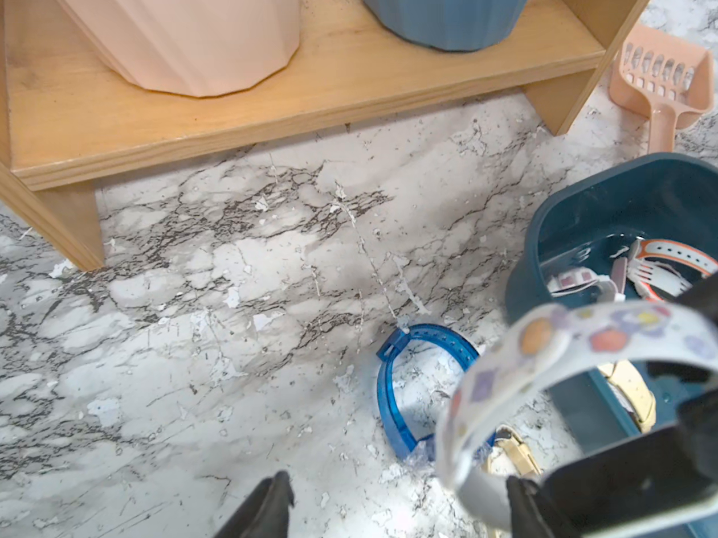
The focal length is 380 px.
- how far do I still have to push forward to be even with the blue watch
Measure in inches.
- Ignoring sideways offset, the blue watch is ahead of the fingertips along the tool axis by 5.1in.
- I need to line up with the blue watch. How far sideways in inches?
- Seen from the wrist camera, the blue watch is offset from the fingertips by 0.8in right.
